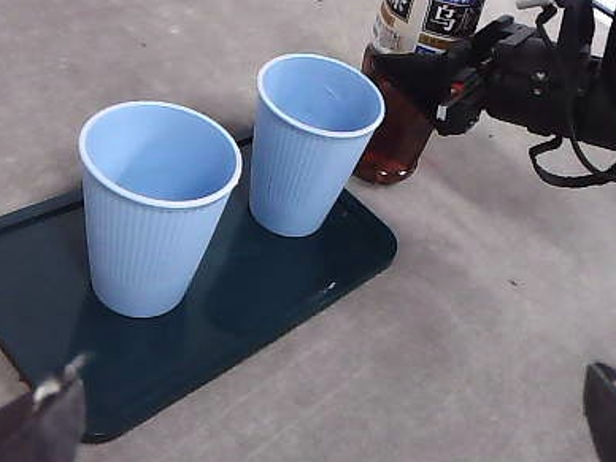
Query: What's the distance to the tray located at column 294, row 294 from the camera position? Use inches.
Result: 19.1 inches
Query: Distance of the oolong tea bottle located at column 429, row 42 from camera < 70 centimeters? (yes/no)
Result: Yes
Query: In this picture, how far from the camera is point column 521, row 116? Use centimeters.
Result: 49.5 centimeters
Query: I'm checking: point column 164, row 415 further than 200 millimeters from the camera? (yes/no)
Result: Yes
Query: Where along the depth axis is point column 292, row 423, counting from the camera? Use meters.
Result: 0.421 meters
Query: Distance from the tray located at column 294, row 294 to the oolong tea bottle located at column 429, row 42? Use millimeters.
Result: 201 millimeters
